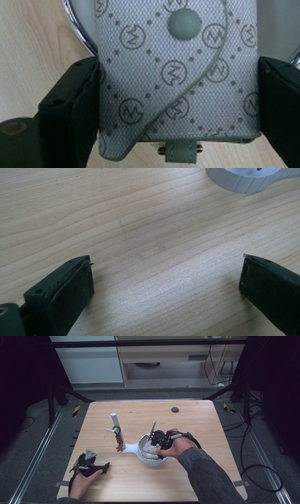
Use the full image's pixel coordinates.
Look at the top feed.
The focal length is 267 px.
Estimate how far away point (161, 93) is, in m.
0.08
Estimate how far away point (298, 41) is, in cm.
11.6
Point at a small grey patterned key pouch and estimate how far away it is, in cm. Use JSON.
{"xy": [175, 26], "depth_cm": 8.2}
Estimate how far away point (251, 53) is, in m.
0.09
